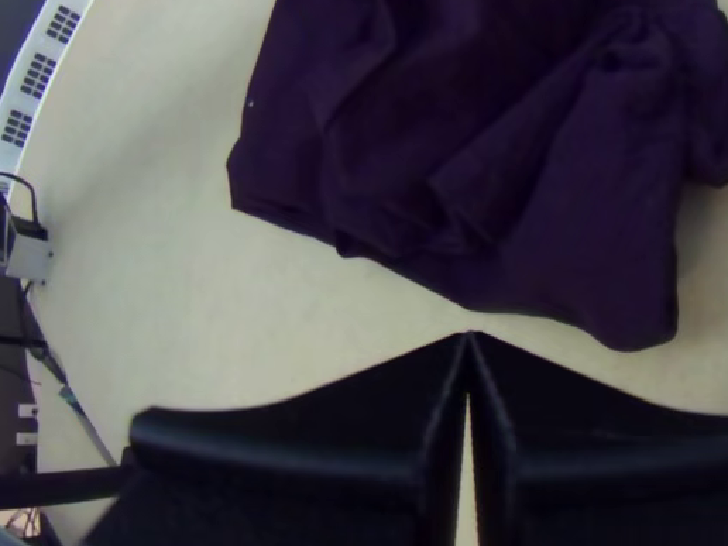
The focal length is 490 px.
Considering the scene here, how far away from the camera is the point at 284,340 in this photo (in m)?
0.310

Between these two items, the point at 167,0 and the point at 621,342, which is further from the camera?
the point at 167,0

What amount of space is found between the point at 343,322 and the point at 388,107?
136 mm

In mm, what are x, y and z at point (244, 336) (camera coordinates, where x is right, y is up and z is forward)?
(-84, -45, 330)

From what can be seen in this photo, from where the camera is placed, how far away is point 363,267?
0.285 metres

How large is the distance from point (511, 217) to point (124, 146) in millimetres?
437

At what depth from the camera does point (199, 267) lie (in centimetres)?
36.3

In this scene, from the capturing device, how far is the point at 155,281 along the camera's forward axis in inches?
15.49

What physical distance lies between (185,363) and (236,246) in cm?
10.5

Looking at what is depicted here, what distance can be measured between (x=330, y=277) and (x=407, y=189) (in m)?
0.111

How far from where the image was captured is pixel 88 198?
493mm

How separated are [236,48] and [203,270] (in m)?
0.191

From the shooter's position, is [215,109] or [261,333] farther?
[215,109]

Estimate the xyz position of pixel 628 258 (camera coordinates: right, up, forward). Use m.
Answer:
(0.090, 0.003, 0.148)

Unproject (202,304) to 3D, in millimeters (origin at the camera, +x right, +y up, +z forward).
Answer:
(-124, -25, 357)

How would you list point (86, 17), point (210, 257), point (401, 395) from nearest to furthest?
1. point (401, 395)
2. point (210, 257)
3. point (86, 17)

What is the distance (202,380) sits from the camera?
350mm

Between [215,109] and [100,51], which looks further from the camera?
[100,51]

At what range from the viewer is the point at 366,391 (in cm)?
6.5

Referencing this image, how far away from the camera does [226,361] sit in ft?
1.105

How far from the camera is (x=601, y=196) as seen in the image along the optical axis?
0.154 meters

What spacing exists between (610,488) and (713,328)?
20.2 cm

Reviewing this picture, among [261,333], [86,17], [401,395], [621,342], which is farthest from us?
[86,17]
